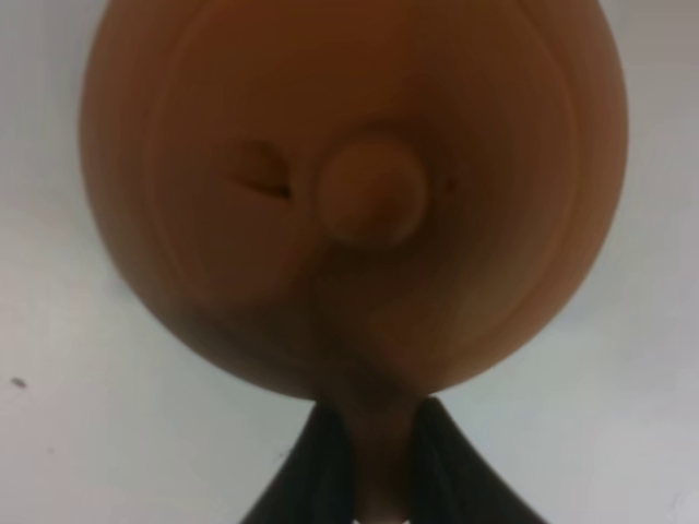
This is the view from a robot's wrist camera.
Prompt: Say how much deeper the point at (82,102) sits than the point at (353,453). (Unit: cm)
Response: Estimated 3.7 cm.

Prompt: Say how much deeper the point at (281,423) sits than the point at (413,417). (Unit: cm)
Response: Estimated 6.3 cm.

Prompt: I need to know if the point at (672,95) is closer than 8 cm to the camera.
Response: No.

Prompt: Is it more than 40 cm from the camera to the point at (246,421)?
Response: No.

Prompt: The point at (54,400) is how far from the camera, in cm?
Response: That's 15.9 cm.

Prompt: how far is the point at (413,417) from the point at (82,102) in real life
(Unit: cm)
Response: The distance is about 9.7 cm.

